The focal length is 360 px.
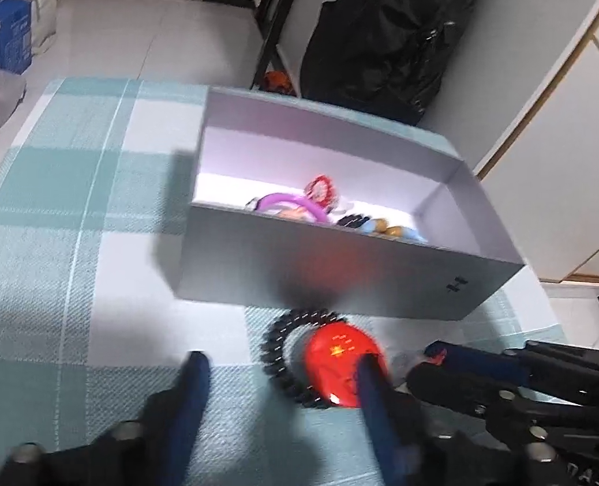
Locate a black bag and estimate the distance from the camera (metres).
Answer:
(397, 15), 0.412 metres

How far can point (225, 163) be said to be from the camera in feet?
0.707

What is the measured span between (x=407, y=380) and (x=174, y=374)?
0.107m

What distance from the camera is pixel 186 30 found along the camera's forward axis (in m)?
1.457

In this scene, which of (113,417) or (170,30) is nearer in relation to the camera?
(113,417)

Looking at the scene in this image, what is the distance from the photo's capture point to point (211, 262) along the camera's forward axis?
0.463 ft

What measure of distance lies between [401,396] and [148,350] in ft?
0.347

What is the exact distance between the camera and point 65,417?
0.345ft

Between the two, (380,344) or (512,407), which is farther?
(380,344)

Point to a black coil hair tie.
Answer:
[276, 368]

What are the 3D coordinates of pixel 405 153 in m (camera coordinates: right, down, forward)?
(0.071, -0.061, 0.227)

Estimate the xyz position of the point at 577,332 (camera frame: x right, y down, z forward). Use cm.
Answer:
(114.6, 32.7, 108.9)

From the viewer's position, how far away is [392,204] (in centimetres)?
26.1

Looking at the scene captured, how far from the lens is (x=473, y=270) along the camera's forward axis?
169 mm

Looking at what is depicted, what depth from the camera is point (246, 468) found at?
0.120 metres

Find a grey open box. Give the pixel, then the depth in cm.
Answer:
(340, 281), 16.2 cm

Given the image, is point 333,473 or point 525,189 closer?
point 333,473

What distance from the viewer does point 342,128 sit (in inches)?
8.24

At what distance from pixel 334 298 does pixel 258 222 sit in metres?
0.067

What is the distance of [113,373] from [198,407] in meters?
0.057
